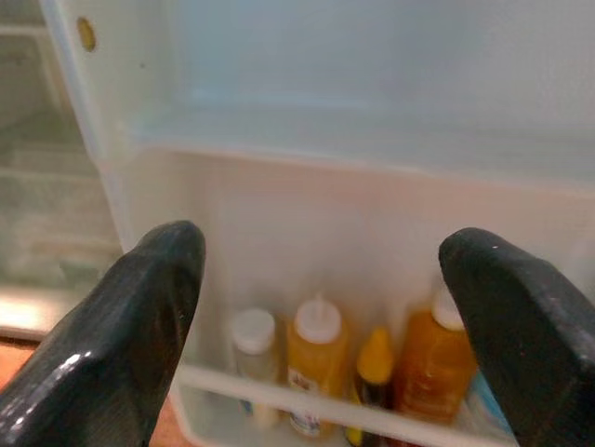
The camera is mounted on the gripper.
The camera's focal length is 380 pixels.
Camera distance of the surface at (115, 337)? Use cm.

5.8 centimeters

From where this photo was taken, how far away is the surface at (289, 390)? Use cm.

31.5 centimeters

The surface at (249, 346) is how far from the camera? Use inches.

12.3 inches

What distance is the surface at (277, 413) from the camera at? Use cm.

32.9 centimeters

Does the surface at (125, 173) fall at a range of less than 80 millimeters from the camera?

no

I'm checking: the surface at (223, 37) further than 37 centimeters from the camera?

no

